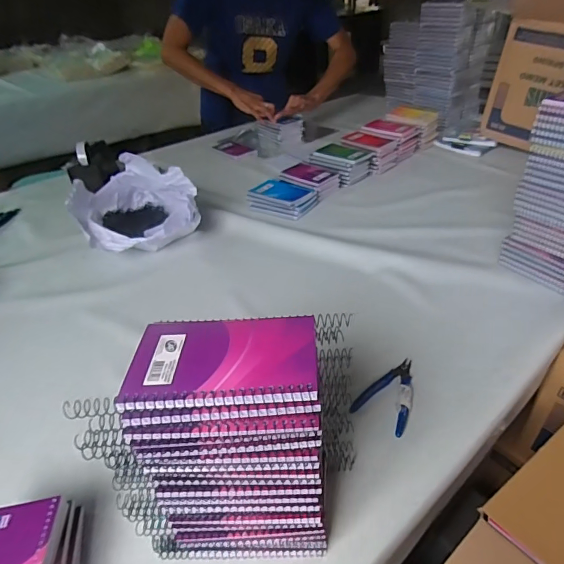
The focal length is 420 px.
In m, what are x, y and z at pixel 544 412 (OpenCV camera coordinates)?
(0.469, 0.232, 0.697)

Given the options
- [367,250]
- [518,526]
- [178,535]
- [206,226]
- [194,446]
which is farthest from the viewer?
[206,226]

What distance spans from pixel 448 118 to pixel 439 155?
0.819 feet

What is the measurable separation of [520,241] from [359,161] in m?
0.48

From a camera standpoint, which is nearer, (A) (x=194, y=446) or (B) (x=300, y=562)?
(A) (x=194, y=446)

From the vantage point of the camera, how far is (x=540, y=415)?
71.3cm

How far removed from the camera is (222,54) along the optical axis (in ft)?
4.83

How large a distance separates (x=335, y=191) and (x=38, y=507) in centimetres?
87.0

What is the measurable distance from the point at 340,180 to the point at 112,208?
53.0cm

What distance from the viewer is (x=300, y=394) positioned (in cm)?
26.6

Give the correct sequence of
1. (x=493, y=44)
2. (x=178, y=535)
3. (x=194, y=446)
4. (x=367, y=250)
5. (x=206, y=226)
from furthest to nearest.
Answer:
(x=493, y=44) > (x=206, y=226) > (x=367, y=250) > (x=178, y=535) > (x=194, y=446)

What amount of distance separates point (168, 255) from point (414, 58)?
103.4cm

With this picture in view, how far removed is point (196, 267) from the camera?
0.82 m

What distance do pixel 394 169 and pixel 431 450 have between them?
0.85m

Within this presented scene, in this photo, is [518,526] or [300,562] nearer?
[300,562]

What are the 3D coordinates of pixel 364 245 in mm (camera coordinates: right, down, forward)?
(169, -74, 845)

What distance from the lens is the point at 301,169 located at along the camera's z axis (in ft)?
3.68

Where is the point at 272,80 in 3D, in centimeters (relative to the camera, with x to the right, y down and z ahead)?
(-2.6, -69.3, 151.0)

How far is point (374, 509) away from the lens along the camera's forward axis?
40.8 cm

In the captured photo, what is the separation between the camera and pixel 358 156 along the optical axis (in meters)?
1.06

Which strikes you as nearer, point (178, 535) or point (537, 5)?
point (178, 535)

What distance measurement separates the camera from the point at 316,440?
0.950 feet

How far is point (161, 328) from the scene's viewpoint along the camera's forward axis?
333 mm
